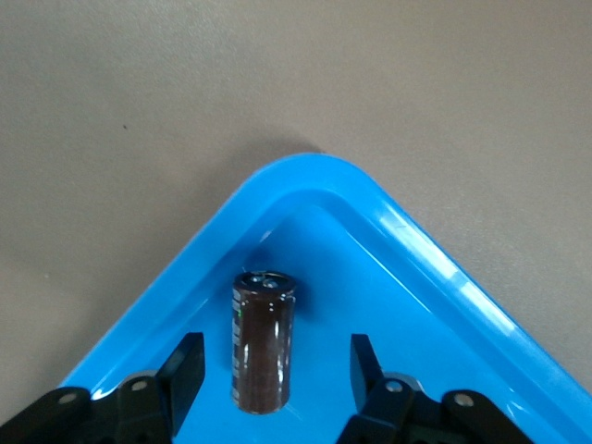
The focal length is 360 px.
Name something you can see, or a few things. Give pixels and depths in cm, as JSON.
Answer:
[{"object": "blue tray", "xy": [416, 250], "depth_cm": 14.8}, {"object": "dark brown capacitor", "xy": [263, 338], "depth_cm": 15.8}]

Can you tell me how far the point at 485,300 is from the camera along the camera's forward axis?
152 millimetres

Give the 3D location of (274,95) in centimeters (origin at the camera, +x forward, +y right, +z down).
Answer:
(16.6, -1.1, -6.0)

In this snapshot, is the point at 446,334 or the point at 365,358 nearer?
the point at 365,358

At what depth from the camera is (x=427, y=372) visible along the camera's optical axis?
0.623ft

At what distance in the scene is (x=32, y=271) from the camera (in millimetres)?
185

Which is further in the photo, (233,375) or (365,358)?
(233,375)

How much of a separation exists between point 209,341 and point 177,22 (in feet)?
0.513

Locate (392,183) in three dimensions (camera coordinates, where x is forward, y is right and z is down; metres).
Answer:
(0.172, 0.045, -0.020)

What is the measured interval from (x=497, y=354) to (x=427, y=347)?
3.4cm

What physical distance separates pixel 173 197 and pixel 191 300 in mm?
51

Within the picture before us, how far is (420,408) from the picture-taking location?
108 millimetres

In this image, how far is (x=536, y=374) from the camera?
15.5 centimetres

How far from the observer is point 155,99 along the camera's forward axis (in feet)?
0.550

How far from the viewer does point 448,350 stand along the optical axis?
7.36 inches

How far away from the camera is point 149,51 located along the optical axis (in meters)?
0.164

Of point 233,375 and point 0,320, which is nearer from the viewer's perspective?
point 233,375

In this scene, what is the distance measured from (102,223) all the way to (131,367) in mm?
73
